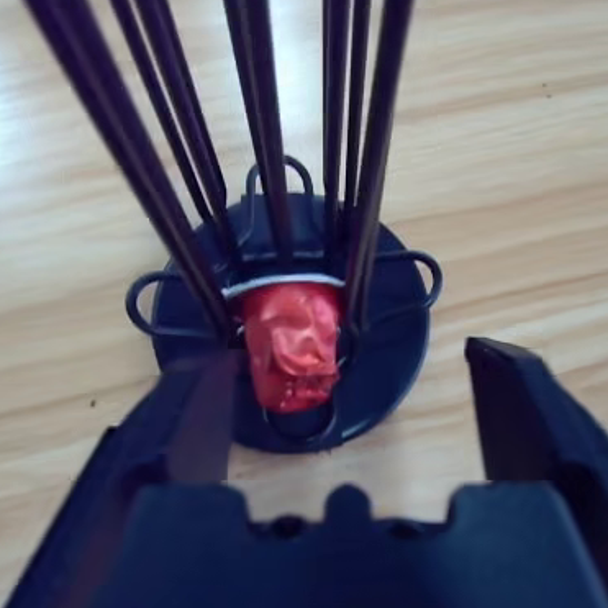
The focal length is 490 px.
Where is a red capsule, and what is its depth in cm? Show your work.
Location: (295, 348)
Endpoints: (248, 355), (338, 336)
Apparent size = √((338 - 248)² + (355 - 336)²) = 92 px
True size ≈ 2.4 cm
Depth = focal length × true size / apparent size = 490 × 2.4 / 92 = 12.8 cm
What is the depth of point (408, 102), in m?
0.23
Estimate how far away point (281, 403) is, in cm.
14.1
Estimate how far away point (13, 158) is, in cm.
21.2
